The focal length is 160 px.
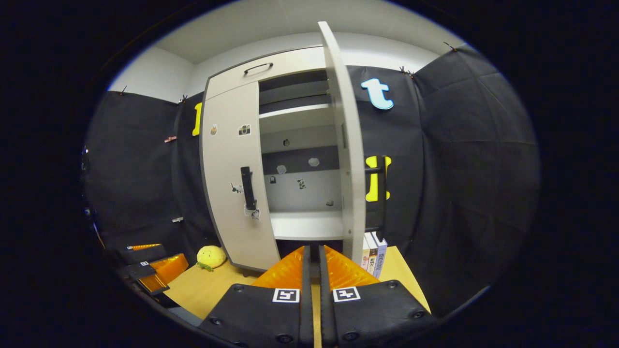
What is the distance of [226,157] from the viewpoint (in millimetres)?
474

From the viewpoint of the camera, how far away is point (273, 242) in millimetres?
497

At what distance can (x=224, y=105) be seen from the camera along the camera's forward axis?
45.0 cm

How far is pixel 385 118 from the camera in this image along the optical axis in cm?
80.8

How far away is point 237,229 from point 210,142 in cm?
38.6

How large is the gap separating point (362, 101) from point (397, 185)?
630 millimetres

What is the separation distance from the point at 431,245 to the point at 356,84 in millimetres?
1307

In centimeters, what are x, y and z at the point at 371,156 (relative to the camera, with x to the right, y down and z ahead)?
(35.3, -14.3, 84.8)

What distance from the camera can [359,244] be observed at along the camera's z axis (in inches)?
6.86

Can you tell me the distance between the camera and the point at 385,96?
0.789 meters

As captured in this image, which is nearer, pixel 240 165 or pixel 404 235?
pixel 240 165

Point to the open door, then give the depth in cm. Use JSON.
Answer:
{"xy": [349, 145], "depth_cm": 16.4}

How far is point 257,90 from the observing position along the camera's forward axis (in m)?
0.437

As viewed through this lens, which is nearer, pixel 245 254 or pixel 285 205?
pixel 245 254

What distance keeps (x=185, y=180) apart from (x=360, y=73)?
5.323 ft

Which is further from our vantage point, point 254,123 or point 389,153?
point 389,153

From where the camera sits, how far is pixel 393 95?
0.778 meters

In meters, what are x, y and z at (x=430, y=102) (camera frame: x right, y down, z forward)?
(0.775, -0.554, 0.662)
